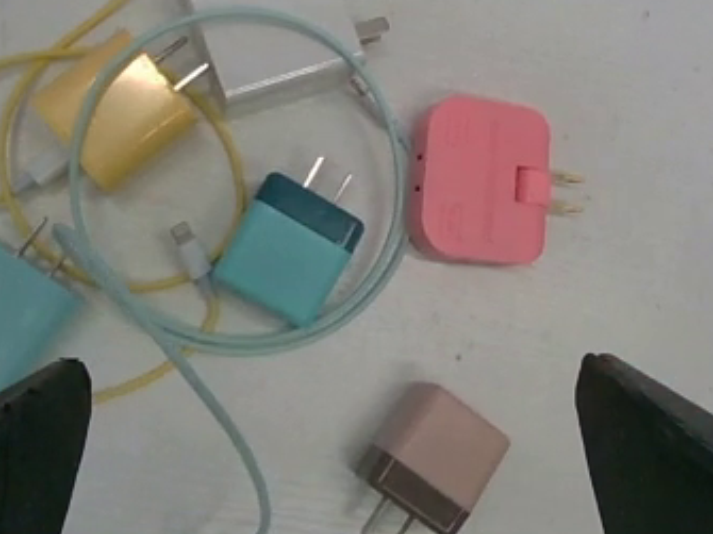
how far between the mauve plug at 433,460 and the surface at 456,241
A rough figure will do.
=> My estimate is 83 mm.
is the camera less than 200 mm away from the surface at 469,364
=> no
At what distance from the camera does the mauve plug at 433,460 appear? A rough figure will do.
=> Looks like 303 mm.
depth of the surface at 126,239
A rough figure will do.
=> Somewhere near 310 mm.
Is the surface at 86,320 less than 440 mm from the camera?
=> yes
